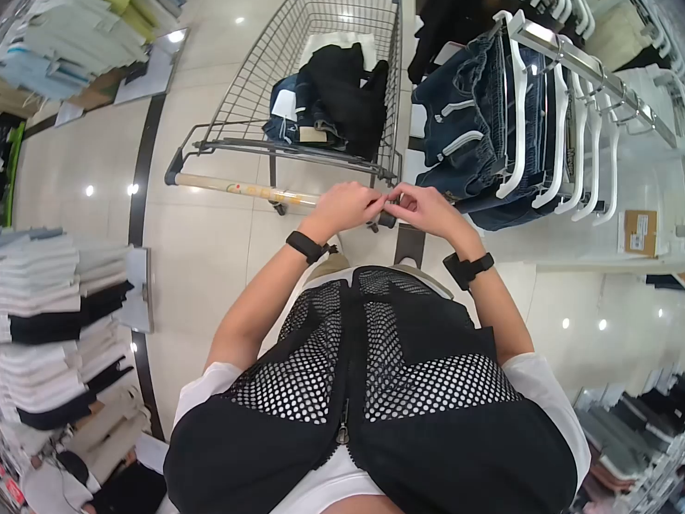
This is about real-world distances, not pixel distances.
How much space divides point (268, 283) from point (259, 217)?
109.6 cm

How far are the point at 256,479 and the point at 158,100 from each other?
206.7 centimetres

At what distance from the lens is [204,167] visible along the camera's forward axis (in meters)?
1.245

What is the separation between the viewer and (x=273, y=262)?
0.447 metres

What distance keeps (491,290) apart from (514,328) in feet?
0.247

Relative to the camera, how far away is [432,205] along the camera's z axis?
1.467 feet

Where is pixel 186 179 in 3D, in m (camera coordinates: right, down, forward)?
(-0.332, -0.169, 0.528)

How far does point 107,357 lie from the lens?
3.017 ft

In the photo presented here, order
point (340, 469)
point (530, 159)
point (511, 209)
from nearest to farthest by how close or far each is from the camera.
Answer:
point (340, 469) → point (530, 159) → point (511, 209)

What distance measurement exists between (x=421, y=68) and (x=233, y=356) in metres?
0.903

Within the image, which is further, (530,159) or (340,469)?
(530,159)

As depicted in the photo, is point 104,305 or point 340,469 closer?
point 340,469

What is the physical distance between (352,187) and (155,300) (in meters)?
1.599

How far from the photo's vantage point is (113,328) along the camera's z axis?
3.313 feet

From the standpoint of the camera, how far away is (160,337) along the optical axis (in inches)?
60.51

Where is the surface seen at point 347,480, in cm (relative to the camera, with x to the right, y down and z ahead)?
(0.4, 15.4, 15.3)

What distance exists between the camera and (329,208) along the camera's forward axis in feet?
1.595

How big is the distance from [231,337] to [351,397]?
24.9 cm

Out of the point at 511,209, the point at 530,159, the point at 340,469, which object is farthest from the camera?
the point at 511,209

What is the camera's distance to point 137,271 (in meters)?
1.360

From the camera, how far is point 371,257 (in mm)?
1423

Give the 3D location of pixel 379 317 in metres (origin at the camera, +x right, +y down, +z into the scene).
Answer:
(0.045, 0.073, 0.336)
